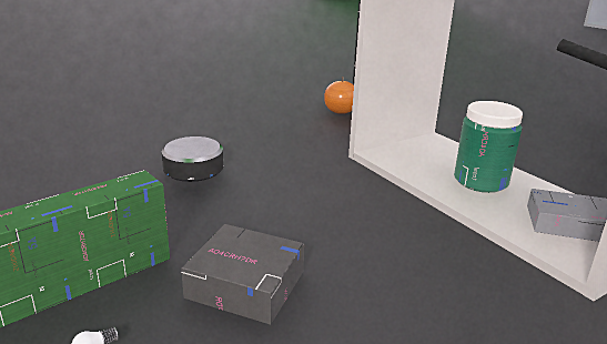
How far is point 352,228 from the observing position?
610 mm

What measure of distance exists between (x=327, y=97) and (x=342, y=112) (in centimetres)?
3.9

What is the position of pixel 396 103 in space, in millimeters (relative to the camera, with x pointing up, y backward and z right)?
(104, -787, 142)

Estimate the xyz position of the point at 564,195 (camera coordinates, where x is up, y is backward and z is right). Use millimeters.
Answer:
(-28, -622, 309)

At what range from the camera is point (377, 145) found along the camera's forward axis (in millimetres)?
800

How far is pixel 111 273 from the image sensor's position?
500mm

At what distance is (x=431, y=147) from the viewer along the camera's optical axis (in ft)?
2.647

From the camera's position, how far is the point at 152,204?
1.649ft

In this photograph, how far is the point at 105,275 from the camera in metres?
0.496

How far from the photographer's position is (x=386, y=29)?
2.357 ft

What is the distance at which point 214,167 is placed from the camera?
2.314 feet

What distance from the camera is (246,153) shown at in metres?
0.789

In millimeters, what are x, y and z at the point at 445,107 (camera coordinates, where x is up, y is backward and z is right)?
(128, -1018, 278)
